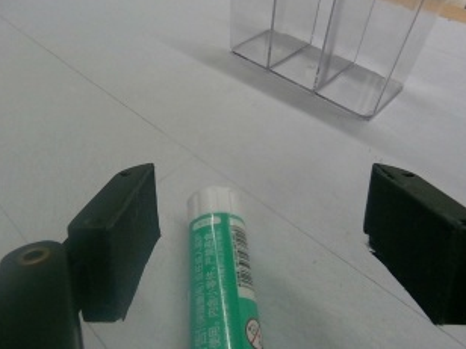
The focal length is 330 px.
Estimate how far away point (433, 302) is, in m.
0.074
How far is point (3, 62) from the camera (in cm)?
25.6
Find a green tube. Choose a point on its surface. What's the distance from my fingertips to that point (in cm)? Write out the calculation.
Where the fingertips would meet: at (258, 186), depth ≈ 11.2 cm
Green tube: at (223, 281), depth ≈ 11.8 cm
Forward = object depth - fingertip depth = 11.8 - 11.2 = 0.6 cm
Right of the fingertips ≈ -1.2 cm
Down from the fingertips ≈ 3.4 cm
Straight-line distance = √(forward² + right² + down²) = √(0.6² + (-1.2)² + 3.4²) = 3.7 cm
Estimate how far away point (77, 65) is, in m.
0.254
